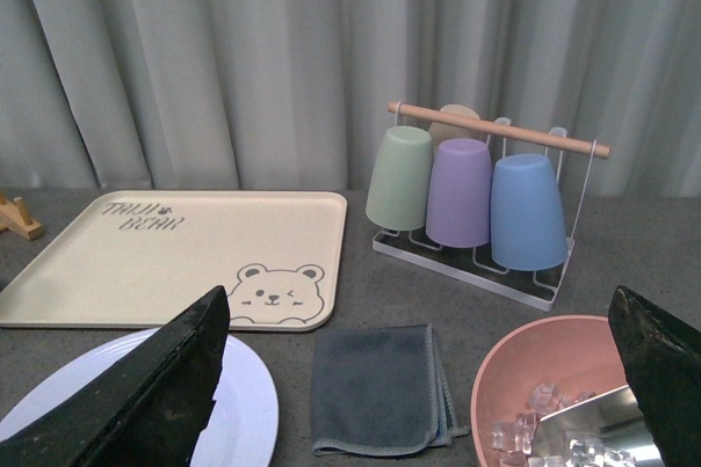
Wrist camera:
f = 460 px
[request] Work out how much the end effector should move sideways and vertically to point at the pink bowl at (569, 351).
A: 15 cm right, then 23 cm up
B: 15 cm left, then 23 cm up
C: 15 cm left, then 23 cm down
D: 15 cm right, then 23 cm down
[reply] D
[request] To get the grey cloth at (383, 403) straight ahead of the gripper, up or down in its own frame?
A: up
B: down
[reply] B
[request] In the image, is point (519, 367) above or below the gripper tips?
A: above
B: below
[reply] B
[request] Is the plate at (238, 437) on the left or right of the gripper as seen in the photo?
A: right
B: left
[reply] B
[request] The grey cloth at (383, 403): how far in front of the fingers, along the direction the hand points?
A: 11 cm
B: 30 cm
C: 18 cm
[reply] C
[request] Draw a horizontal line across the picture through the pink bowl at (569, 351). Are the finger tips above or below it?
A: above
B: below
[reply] A
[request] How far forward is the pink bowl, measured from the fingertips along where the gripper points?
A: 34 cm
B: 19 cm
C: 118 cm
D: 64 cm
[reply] B
